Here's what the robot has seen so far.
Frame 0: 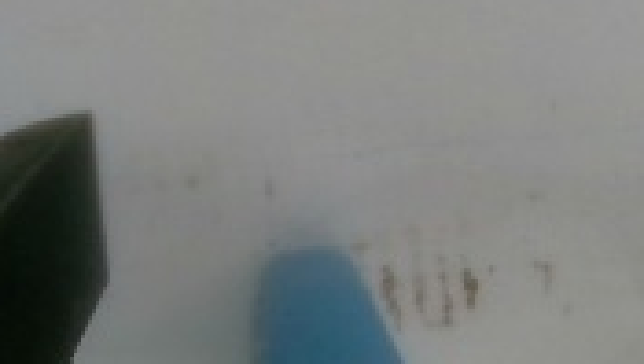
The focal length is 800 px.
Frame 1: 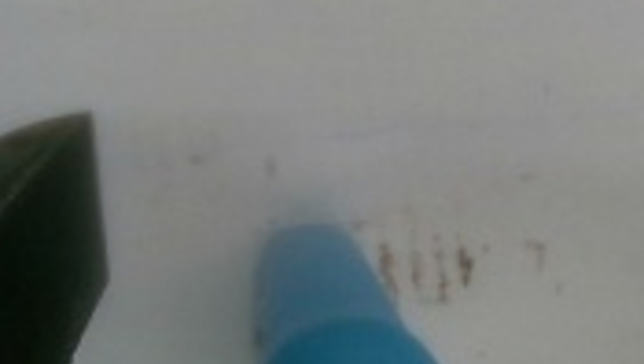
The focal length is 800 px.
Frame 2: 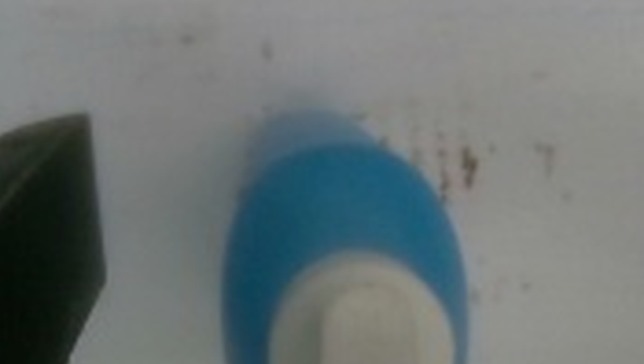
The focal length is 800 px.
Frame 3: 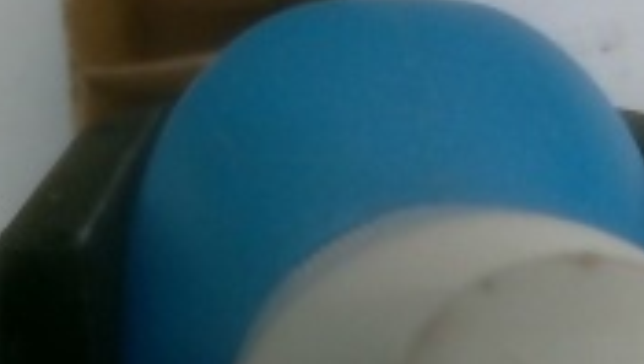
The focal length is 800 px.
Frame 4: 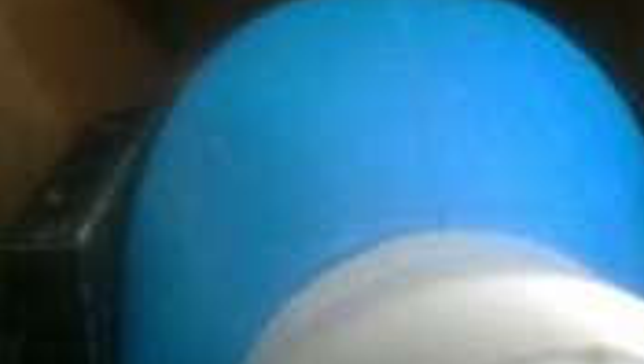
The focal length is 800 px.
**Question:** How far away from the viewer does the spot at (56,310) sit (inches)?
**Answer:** 2.8 inches

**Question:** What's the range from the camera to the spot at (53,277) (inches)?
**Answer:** 2.8 inches

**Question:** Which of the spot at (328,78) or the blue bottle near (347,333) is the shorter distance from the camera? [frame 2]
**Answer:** The blue bottle near (347,333)

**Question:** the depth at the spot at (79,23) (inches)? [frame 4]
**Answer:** 5.2 inches

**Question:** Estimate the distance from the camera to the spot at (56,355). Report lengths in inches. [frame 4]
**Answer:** 2.9 inches

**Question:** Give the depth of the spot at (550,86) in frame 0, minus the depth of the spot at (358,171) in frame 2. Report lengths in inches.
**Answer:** 6.6 inches

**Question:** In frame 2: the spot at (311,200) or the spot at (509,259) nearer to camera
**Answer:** The spot at (311,200)

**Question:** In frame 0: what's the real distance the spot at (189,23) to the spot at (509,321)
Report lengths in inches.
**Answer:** 7.2 inches

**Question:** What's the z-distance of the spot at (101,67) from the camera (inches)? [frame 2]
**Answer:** 12.4 inches

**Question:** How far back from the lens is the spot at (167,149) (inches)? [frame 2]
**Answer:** 12.6 inches

